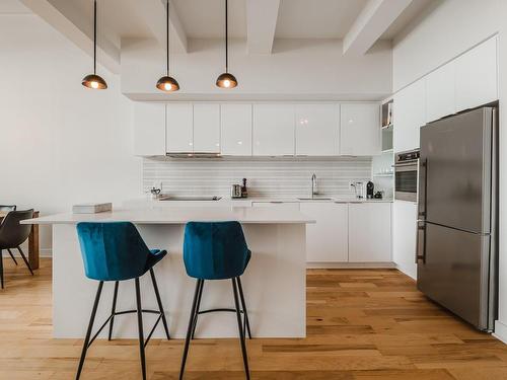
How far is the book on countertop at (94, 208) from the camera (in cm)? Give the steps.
Opposite edges: (72, 209), (112, 207)
True size: about 31.5 cm
Apparent size = sqrt((112 - 72)^2 + (209 - 207)^2) = 40 px
Focal length: about 300 px
Depth = focal length * true size / apparent size = 300 * 31.5 / 40 = 236.2 cm
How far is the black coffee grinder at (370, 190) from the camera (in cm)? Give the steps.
Opposite edges: (370, 180), (370, 199)
True size: about 26.7 cm
Apparent size = 199 - 180 = 19 px
Depth = focal length * true size / apparent size = 300 * 26.7 / 19 = 421.6 cm
